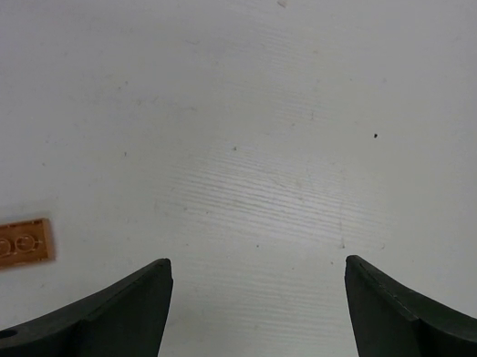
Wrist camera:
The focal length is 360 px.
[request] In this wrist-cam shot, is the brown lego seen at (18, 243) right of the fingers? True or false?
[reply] False.
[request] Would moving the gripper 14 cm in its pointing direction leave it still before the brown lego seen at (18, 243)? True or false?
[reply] False.
